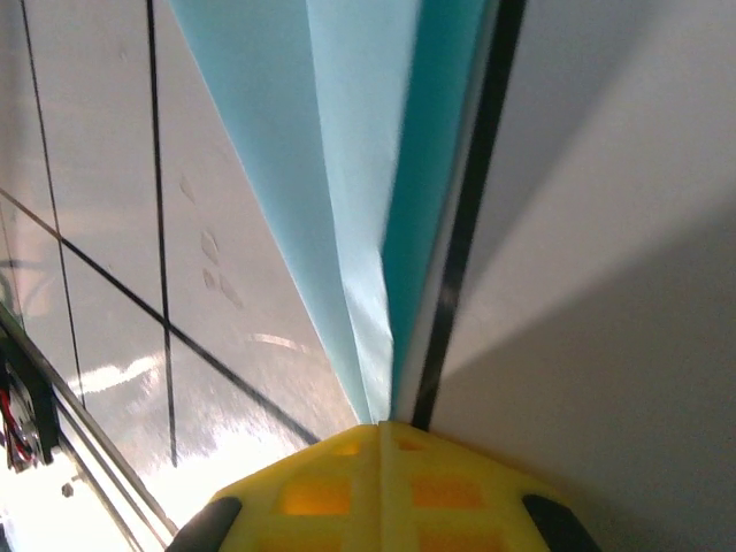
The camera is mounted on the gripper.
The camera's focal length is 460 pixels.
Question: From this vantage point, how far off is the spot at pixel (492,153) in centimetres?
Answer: About 6.6 cm

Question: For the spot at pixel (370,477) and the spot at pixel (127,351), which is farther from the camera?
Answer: The spot at pixel (127,351)

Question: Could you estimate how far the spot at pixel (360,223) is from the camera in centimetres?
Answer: About 8.3 cm

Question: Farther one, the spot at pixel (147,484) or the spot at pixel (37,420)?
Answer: The spot at pixel (37,420)

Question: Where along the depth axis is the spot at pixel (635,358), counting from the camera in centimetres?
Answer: About 6.0 cm

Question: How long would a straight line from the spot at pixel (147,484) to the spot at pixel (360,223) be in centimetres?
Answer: About 19.1 cm

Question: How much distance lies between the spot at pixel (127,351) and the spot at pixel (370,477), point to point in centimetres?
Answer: About 15.2 cm

